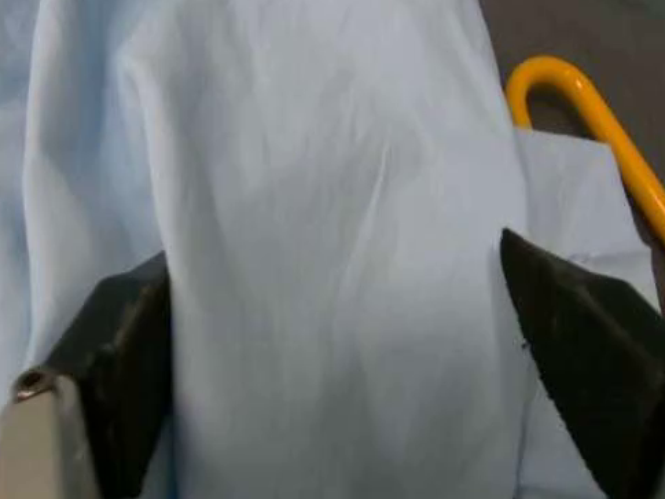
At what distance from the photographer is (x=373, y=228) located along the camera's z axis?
15.5cm

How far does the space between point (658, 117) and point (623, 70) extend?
0.080 ft

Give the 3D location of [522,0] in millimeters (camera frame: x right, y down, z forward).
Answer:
(101, -99, 243)

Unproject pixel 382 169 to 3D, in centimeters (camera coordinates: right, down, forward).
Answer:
(1.7, -2.1, 15.8)

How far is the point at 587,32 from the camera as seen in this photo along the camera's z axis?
0.24 m

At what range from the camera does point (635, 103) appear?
0.23 meters

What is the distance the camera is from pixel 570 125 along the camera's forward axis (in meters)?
0.22

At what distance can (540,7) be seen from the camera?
24.3cm

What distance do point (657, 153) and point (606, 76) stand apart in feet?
0.12

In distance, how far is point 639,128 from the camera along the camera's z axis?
222mm

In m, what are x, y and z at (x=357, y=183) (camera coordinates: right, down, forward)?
(0.009, -0.017, 0.156)

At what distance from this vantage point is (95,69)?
15.8 cm

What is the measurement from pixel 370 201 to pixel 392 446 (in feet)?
0.20

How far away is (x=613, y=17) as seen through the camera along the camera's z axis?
0.810ft

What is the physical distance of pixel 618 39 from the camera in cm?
24.1
